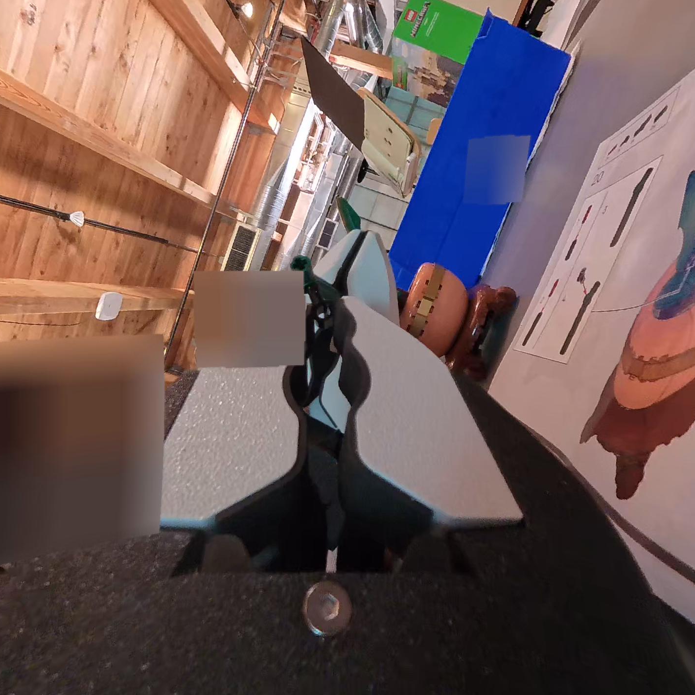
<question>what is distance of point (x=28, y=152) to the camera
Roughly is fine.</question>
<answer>About 8 feet.</answer>
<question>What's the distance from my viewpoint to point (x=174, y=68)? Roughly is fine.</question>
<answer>About 11 feet from the camera.</answer>
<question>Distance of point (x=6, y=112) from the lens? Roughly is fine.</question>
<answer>Estimated at 8 feet.</answer>
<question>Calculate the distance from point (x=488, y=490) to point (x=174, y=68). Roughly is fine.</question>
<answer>About 15 feet, straight-line.</answer>
